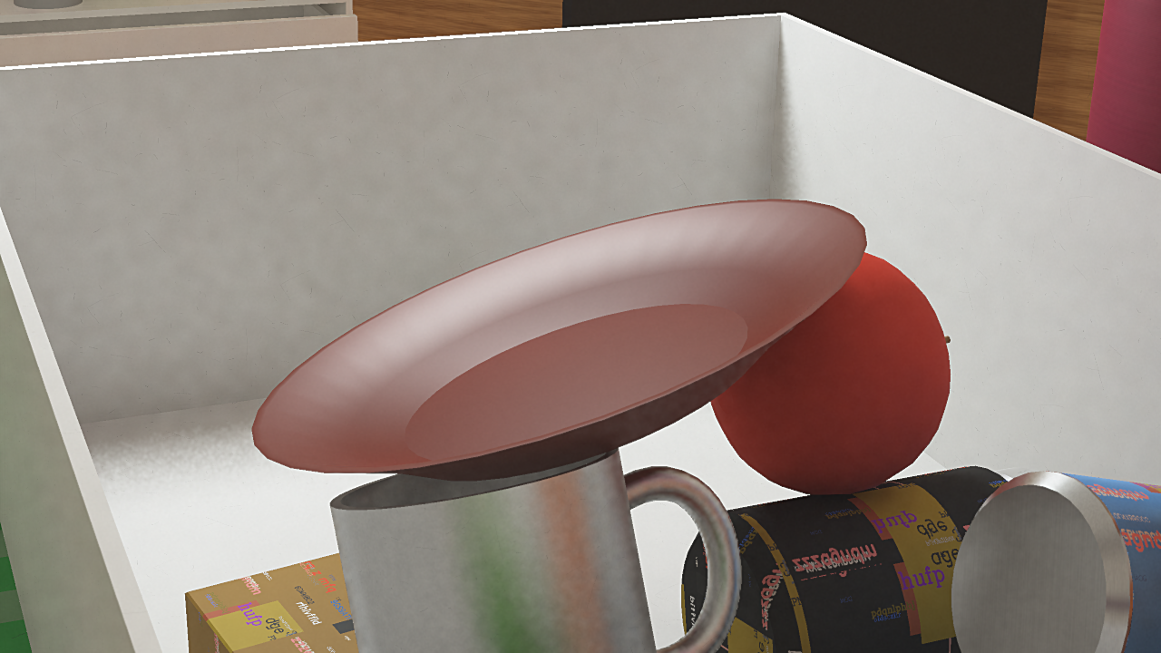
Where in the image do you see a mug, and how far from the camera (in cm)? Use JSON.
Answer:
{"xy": [523, 561], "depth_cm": 45.7}

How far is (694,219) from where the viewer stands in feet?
1.987

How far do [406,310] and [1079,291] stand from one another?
10.49 inches

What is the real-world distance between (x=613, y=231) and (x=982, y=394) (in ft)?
0.734

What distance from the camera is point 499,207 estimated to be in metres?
0.863

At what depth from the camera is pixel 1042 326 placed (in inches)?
28.32

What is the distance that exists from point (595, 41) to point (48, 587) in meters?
0.418

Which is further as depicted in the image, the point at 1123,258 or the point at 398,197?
the point at 398,197

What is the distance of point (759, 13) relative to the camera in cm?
244.9

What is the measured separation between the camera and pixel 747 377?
0.570 m

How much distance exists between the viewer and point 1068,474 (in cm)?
47.0

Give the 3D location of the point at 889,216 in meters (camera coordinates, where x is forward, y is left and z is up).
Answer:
(0.816, -0.141, 0.050)

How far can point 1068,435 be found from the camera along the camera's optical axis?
0.713 metres

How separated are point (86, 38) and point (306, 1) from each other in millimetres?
284

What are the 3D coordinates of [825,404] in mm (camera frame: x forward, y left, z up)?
(558, -76, -24)

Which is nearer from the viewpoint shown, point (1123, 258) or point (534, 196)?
point (1123, 258)

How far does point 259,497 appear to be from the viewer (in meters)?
0.758

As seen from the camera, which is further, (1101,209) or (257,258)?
(257,258)
